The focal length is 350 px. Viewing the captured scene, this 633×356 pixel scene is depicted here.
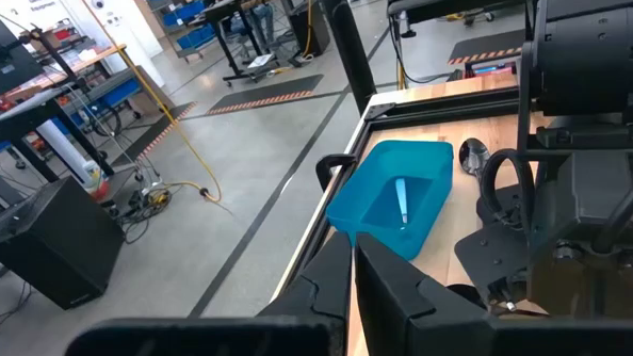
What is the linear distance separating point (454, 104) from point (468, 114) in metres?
0.05

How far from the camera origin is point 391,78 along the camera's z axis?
10.027ft

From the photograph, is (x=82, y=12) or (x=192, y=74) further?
(x=192, y=74)

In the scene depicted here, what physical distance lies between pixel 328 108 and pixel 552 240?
2.95m

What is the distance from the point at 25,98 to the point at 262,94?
2.09 m

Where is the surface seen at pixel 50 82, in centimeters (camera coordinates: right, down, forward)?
(-211.7, -75.9, 276.1)

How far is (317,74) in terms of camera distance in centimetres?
380.8

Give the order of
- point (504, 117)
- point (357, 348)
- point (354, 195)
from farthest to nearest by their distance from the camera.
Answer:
point (504, 117) > point (354, 195) > point (357, 348)

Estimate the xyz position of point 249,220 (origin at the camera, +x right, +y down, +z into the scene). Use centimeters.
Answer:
(-41.2, 26.2, 214.3)

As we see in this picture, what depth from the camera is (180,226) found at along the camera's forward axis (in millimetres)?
2364

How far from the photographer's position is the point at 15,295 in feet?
7.69

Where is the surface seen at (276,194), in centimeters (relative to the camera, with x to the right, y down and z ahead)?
(-26.0, 10.9, 225.8)

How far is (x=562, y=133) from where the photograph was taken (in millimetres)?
191

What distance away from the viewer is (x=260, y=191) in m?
2.37

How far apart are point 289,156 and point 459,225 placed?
2.20 m

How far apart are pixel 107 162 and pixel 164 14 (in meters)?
3.45

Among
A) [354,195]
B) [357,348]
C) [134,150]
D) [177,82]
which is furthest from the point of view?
[177,82]

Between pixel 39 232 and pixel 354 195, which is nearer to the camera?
pixel 354 195

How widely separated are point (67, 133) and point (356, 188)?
3.56 meters

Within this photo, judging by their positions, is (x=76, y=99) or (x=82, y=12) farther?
(x=82, y=12)

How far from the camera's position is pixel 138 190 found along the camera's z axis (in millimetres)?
3000

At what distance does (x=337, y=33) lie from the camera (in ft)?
6.15

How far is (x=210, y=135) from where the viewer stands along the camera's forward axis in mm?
3498
